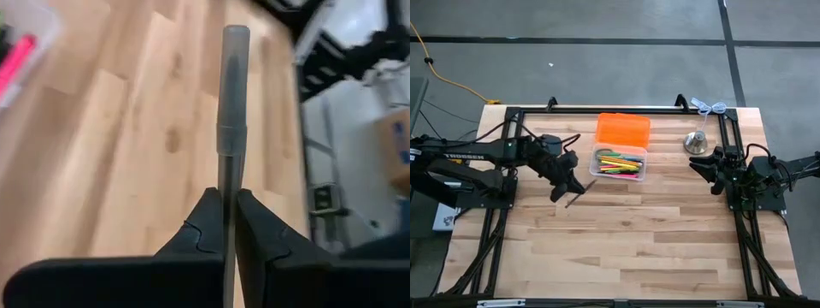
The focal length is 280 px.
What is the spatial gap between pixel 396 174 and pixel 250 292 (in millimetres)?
3184

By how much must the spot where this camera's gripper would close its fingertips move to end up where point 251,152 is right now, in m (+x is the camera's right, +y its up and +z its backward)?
(0.060, 0.022, -0.314)

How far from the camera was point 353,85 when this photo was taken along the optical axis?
10.560 ft

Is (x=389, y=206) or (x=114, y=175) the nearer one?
(x=114, y=175)

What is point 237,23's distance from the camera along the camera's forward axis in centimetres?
53.1

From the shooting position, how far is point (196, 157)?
0.36 metres

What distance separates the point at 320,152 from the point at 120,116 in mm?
2208

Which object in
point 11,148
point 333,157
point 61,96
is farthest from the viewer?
point 333,157

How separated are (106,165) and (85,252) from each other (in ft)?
0.28

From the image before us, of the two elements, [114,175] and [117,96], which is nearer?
[114,175]

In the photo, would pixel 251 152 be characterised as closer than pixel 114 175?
No

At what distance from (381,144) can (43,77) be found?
11.116 ft

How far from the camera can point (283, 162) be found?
460mm

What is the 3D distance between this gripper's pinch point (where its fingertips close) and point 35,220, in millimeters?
205

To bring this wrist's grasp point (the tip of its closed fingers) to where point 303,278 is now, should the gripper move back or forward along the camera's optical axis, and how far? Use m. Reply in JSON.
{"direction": "back", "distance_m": 0.065}

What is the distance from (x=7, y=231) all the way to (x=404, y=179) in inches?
125.78

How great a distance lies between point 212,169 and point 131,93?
0.14 m

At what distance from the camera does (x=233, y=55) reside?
0.09 m

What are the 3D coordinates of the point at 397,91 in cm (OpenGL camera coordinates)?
(271.9, 88.6, -385.0)

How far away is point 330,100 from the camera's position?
2.73m

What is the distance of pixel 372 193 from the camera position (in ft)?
8.34

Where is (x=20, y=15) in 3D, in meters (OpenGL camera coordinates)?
(-0.180, 0.134, -0.269)

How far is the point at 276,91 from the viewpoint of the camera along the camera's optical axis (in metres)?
0.52

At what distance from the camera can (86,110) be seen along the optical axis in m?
0.30

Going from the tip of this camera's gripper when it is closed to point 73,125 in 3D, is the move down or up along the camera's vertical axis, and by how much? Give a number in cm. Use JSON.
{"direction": "up", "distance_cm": 4.9}

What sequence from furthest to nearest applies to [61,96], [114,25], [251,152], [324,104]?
[324,104]
[251,152]
[114,25]
[61,96]

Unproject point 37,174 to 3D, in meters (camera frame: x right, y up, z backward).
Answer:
(-0.151, -0.018, -0.250)
